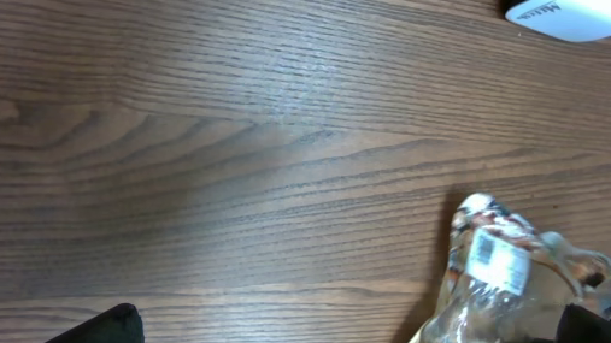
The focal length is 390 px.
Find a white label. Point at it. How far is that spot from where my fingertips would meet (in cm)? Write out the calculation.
Where the fingertips would meet: pixel (339, 327), depth ≈ 9.5 cm
White label: pixel (498, 260), depth ≈ 31.1 cm
Ahead = object depth − fingertip depth = 31.1 − 9.5 = 21.6 cm
Right of the fingertips ≈ 12.4 cm
Down from the fingertips ≈ 2.3 cm
Total distance = √(ahead² + right² + down²) = √(21.6² + 12.4² + 2.3²) = 25.0 cm
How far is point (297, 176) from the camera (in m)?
0.28
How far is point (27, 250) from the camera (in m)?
0.24
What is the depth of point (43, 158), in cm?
22.8
